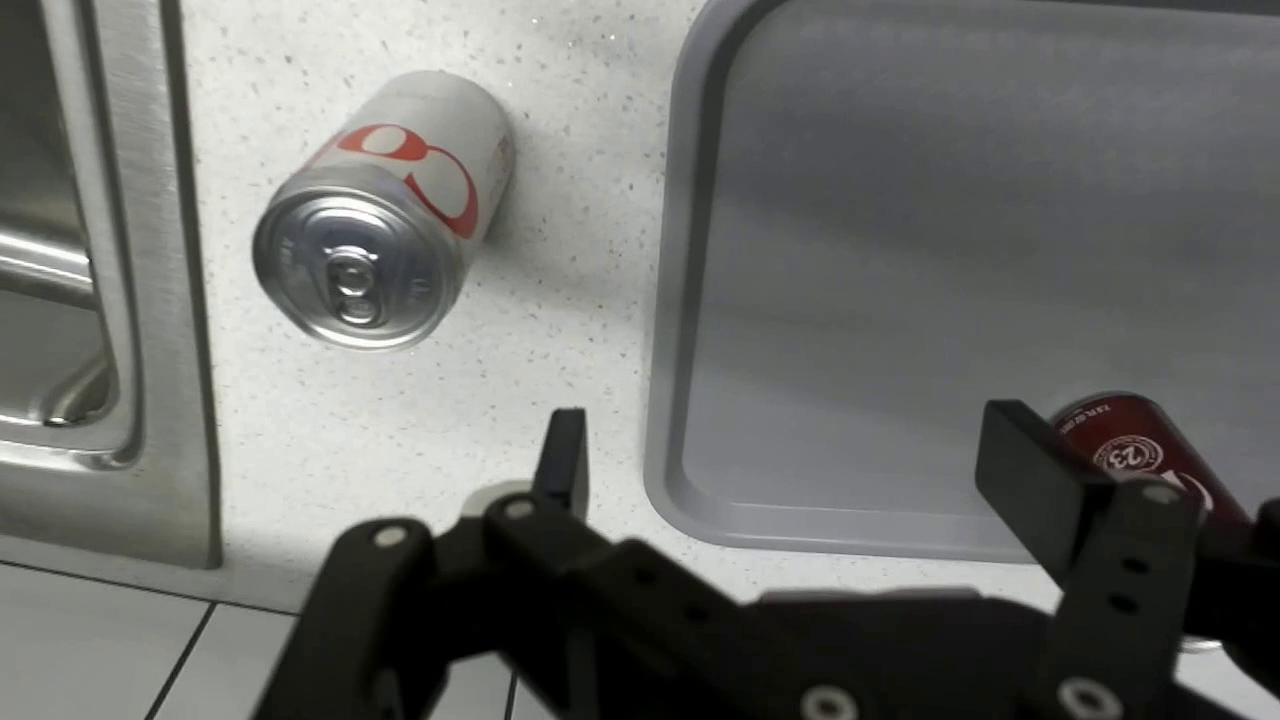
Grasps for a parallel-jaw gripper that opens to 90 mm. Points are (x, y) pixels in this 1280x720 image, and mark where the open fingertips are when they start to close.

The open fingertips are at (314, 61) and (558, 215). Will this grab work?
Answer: No

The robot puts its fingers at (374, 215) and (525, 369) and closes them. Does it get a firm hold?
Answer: No

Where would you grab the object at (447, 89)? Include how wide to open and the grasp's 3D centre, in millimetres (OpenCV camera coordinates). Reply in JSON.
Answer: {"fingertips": [[267, 147], [492, 294]], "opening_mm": 77, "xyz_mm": [-80, -39, 226]}

